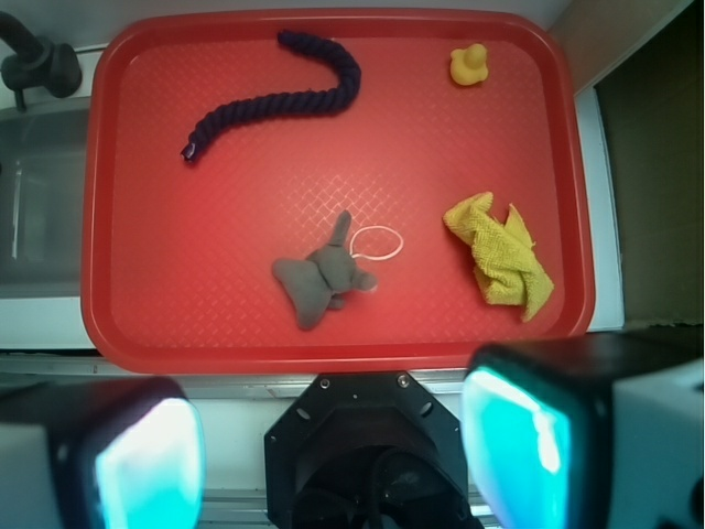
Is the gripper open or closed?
The gripper is open, with its two fingers wide apart.
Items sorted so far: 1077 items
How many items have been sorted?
1077 items
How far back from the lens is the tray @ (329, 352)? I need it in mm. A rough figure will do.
275 mm
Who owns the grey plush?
I can't tell from the photo who owns it.
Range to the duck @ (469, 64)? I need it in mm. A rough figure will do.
286 mm
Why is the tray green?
It's red, not green.
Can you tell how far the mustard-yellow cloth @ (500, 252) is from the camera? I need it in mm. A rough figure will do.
267 mm
